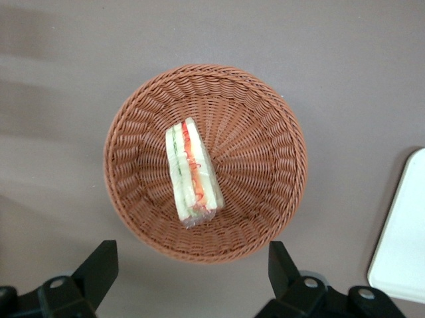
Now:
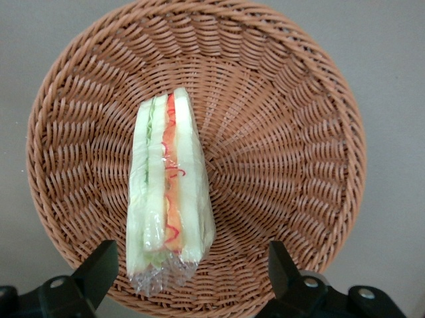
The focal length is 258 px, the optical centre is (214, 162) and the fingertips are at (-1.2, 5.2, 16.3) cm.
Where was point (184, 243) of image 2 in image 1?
[206, 200]
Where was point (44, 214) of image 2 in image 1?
[118, 207]
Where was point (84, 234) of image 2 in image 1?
[143, 218]
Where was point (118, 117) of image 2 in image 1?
[152, 141]
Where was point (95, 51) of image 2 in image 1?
[137, 105]
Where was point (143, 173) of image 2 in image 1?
[177, 169]
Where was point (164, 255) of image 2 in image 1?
[197, 207]
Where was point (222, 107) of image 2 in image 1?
[215, 124]
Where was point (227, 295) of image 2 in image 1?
[239, 242]
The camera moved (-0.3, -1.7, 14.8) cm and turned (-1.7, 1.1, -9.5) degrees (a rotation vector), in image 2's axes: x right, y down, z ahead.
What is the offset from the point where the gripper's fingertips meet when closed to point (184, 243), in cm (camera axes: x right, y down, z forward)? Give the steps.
In image 1: (206, 200)
Lens distortion: small
Without the rotation = (206, 200) rotated by (1.7, -1.1, 9.5) degrees = (196, 190)
Disparity in y = 190 − 243 = -53 px
Pixels from centre = 190 − 162 = 28 px
Depth = (focal length × move down − pixels from centre × move ahead) / disparity = (258 × (-1.7) − 28 × 14.8) / (-53) = (-438.6 − 414.4) / (-53) = -853 / (-53) = 16.1 cm
Right of the camera = (x − centre x) × depth / focal length = (184 − 214) × 16.1 / 258 = -1.9 cm
Down from the camera = (y − centre y) × depth / focal length = (243 − 162) × 16.1 / 258 = 5.1 cm
From the fingertips = (right, down, depth) − fingertips = (-1.9, 5.1, 16.1) − (-1.2, 5.2, 16.3) = (-0.7, -0.1, -0.2) cm
Between the fingers? yes
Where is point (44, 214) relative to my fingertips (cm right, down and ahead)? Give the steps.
In image 1: (118, 207)
Lens distortion: small
Without the rotation = (118, 207) rotated by (1.7, -1.1, 9.5) degrees = (107, 183)
Disparity in x = 107 − 44 = 63 px
Pixels from centre = 107 − 214 = -107 px
Depth = (focal length × move right − pixels from centre × move ahead) / disparity = (258 × (-0.3) − (-107) × 14.8) / 63 = (-77.4 − (-1583.6)) / 63 = 1506.2 / 63 = 23.9 cm
Right of the camera = (x − centre x) × depth / focal length = (44 − 214) × 23.9 / 258 = -15.7 cm
Down from the camera = (y − centre y) × depth / focal length = (214 − 162) × 23.9 / 258 = 4.8 cm
From the fingertips = (right, down, depth) − fingertips = (-15.7, 4.8, 23.9) − (-1.2, 5.2, 16.3) = (-14.5, -0.4, 7.6) cm
Between the fingers? no
